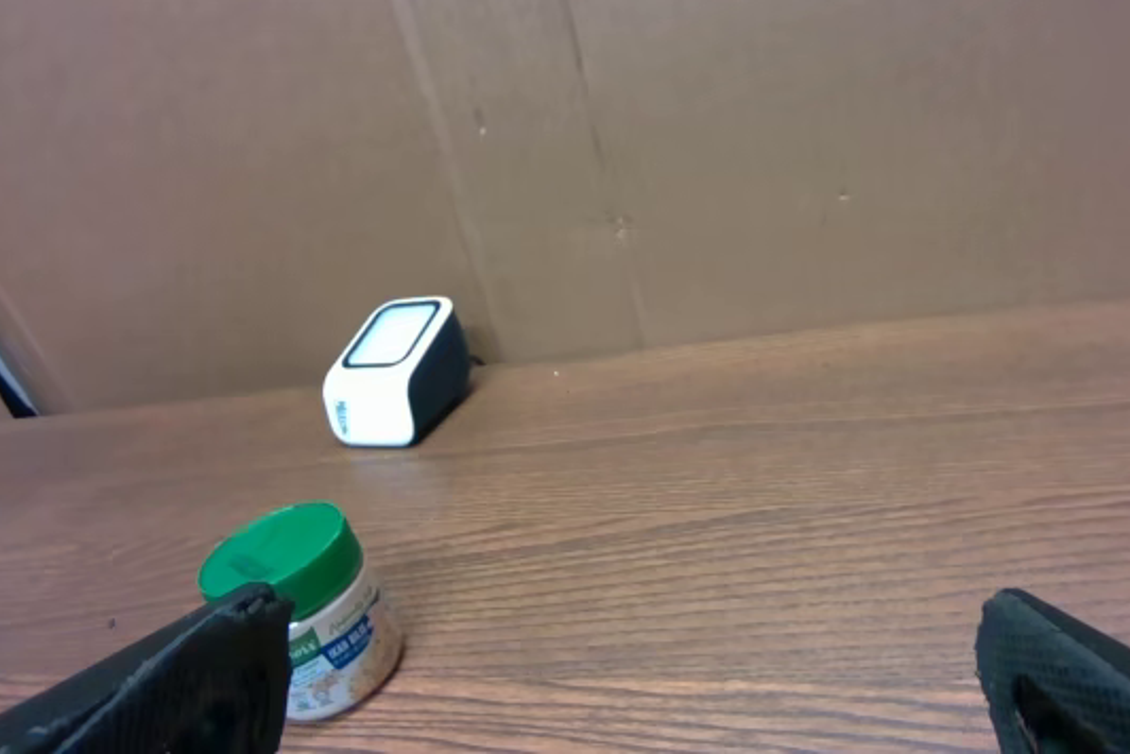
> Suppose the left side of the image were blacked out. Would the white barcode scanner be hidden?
yes
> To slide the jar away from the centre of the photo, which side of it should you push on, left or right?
right
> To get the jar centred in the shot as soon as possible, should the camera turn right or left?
left
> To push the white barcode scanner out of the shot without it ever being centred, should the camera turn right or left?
right
